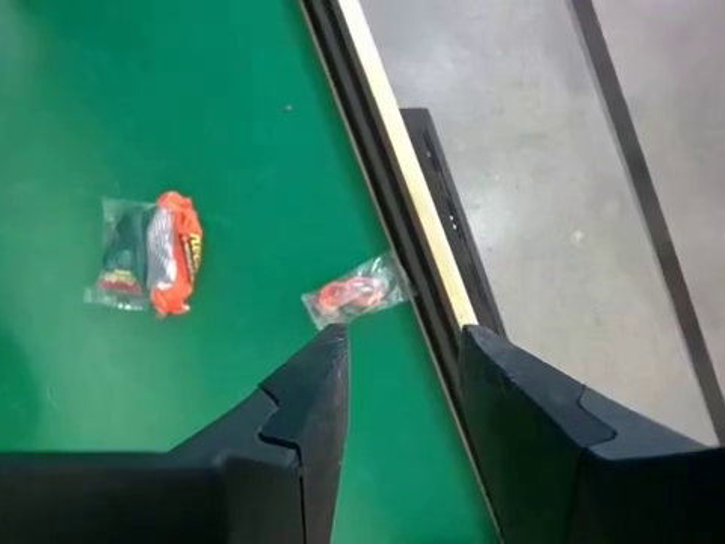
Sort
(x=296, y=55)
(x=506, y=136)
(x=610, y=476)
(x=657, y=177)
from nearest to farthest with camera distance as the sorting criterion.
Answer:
(x=610, y=476) < (x=296, y=55) < (x=506, y=136) < (x=657, y=177)

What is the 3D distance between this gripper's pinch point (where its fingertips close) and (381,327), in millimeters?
253

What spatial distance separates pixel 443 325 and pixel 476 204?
98.3cm

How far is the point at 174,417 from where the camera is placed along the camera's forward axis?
1.057 ft

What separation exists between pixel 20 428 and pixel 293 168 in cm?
23.8

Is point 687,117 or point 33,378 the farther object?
point 687,117

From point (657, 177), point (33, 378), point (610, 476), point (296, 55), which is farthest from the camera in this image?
point (657, 177)

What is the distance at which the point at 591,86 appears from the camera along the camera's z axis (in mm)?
1426

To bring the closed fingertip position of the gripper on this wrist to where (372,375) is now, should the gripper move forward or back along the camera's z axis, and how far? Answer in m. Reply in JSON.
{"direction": "forward", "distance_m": 0.248}

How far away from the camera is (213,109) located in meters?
0.341

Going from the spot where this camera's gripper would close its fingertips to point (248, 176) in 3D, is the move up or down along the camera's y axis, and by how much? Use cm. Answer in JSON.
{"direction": "up", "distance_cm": 8.5}

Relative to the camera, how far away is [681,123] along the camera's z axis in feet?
4.950

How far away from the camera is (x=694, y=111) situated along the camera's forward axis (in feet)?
5.002

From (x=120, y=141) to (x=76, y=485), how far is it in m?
0.336

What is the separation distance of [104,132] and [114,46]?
0.060 m

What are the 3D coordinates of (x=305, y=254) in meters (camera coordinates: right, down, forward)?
(-0.040, -0.012, 0.351)

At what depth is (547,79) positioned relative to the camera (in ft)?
4.539

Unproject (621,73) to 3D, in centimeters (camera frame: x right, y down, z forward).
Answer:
(78.6, -60.2, 146.0)

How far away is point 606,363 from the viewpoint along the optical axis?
1.369 meters

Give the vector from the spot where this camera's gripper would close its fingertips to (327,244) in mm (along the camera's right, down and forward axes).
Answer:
(-38, -38, 246)

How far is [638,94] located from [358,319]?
151.3cm

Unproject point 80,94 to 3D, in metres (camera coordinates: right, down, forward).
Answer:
(-0.184, -0.116, 0.321)

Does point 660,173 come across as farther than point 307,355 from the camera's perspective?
Yes

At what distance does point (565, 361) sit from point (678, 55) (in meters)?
1.057

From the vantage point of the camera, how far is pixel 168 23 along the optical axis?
0.337 metres

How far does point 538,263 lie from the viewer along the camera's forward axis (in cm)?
132.7

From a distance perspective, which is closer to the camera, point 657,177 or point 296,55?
point 296,55
